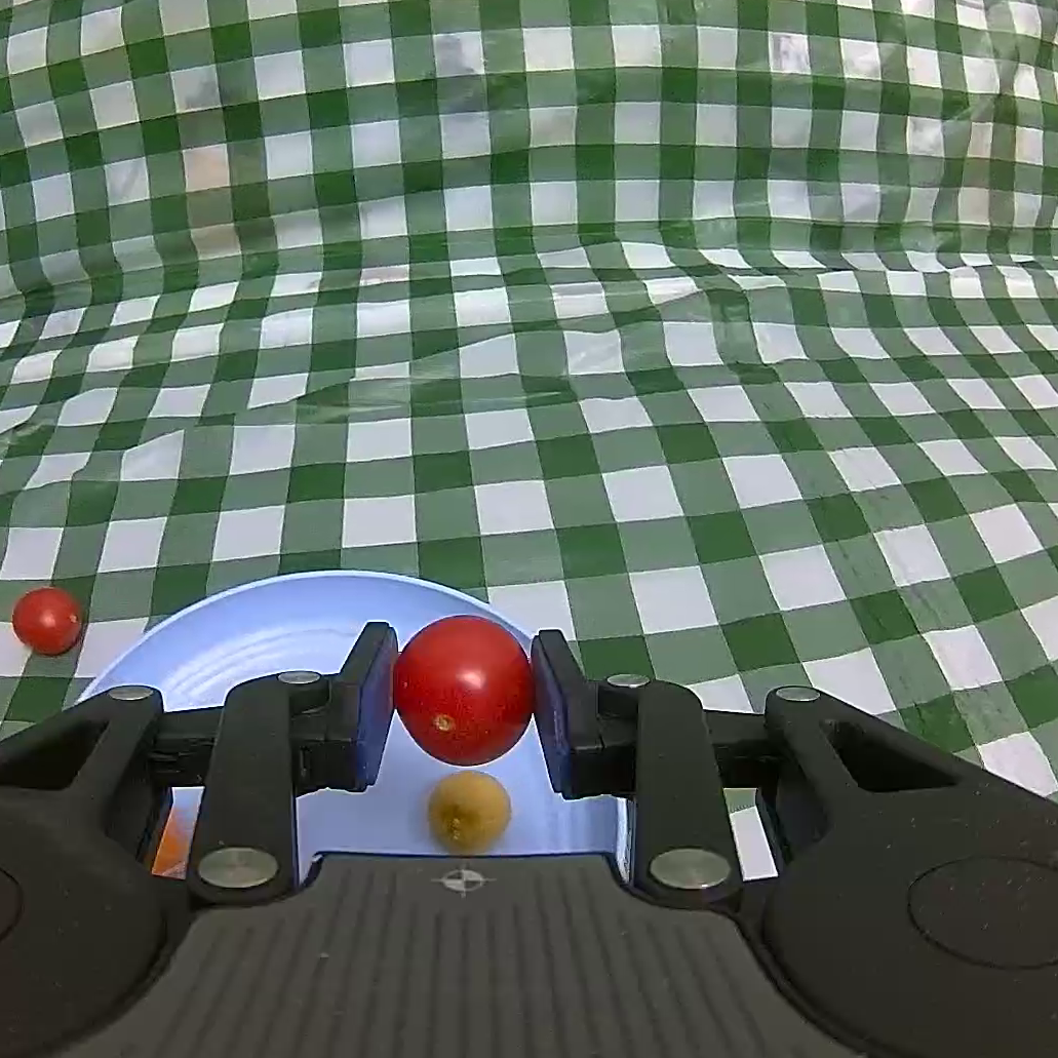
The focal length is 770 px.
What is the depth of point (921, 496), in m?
0.340
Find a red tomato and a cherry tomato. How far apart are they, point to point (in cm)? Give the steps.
Red tomato: pixel (463, 687), depth ≈ 12.9 cm
Cherry tomato: pixel (47, 618), depth ≈ 30.0 cm
Difference across the image ≈ 18.7 cm
Depth difference = 30.0 - 12.9 = 17.1 cm
Total distance = √(difference across the image² + depth difference²) = √(18.7² + 17.1²) = 25.3 cm
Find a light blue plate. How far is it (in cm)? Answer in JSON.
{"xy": [298, 622], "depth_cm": 29.5}
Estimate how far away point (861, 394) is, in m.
0.411
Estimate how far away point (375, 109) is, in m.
0.491
